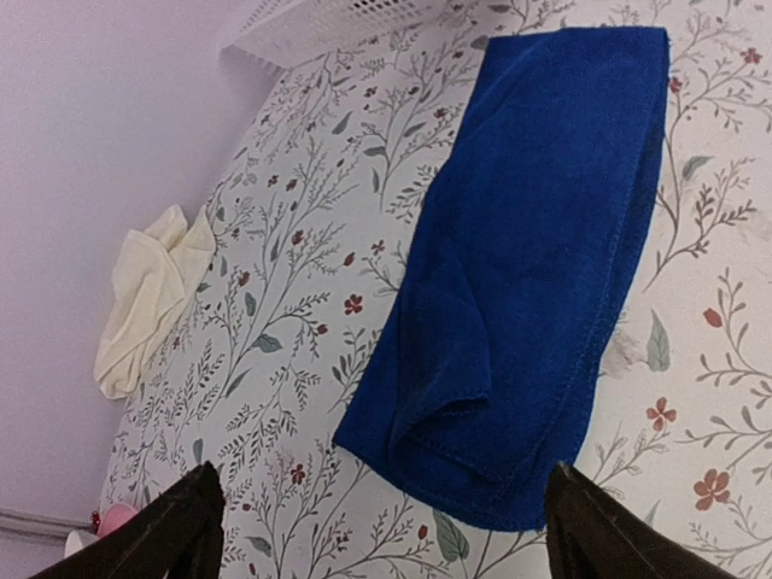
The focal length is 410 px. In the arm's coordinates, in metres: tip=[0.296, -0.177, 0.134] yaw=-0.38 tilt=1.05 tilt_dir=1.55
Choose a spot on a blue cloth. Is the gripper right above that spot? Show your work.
Blue cloth: pixel (473, 398)
Spot straight below the gripper: (511, 485)
Offset right in the picture ~ -0.013 m
Offset up in the picture ~ 0.046 m
Picture right, in the arm's axes = (cos(yaw), sin(yaw)) = (cos(-0.38), sin(-0.38)) = (0.929, -0.371)
Picture up, in the arm's axes = (-sin(yaw), cos(yaw)) = (0.371, 0.929)
Move = offset right * picture right + offset up * picture up = -0.013 * (0.929, -0.371) + 0.046 * (0.371, 0.929) = (0.005, 0.048) m
Goal = tip + move = (0.296, -0.177) + (0.005, 0.048) = (0.301, -0.129) m
Length of the move = sqrt(0.005**2 + 0.048**2) = 0.048 m
Lined up (within 0.02 m)? 0.048 >= 0.02, so no
